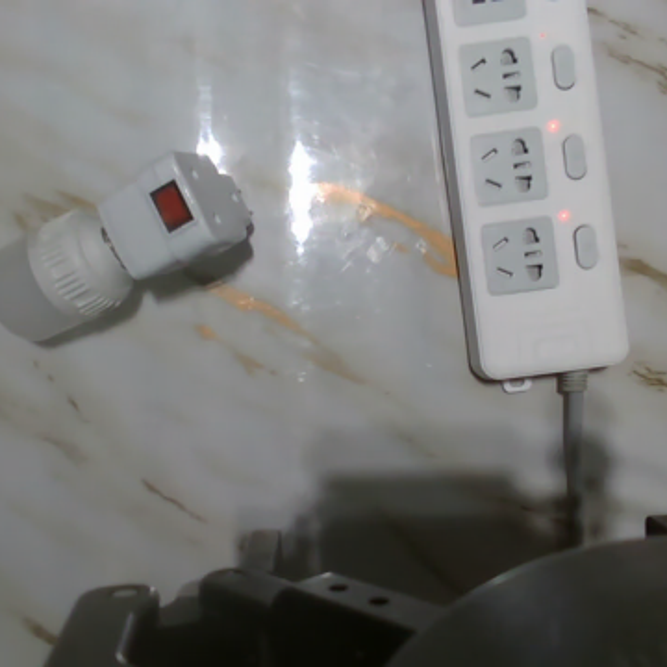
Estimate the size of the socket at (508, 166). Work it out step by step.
Actual size ≈ 3.4 cm
Endpoints: (472, 171), (544, 162)
Apparent size = sqrt((544 - 472)^2 + (171 - 162)^2) = 73 px
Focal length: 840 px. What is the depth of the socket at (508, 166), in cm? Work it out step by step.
Distance from the camera = focal length * actual size / apparent size = 840 * 3.4 / 73 = 39.1 cm
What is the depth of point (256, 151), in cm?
42.3
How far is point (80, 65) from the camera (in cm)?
42.1
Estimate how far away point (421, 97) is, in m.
0.423
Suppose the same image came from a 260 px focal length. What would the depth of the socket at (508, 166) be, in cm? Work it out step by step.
Distance from the camera = focal length * actual size / apparent size = 260 * 3.4 / 73 = 12.1 cm
